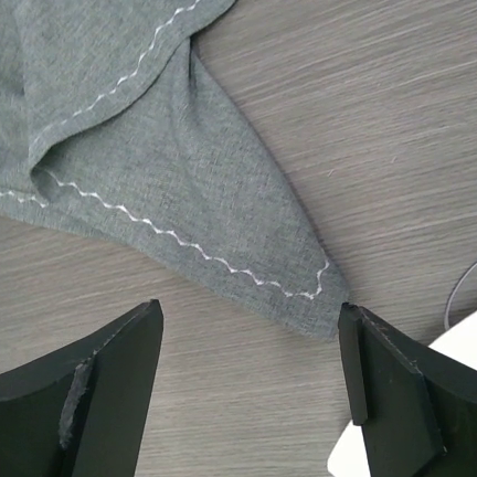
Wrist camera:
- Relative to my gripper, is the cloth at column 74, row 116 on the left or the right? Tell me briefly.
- That's left.
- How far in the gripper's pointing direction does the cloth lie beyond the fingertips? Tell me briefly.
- It's 225 mm.
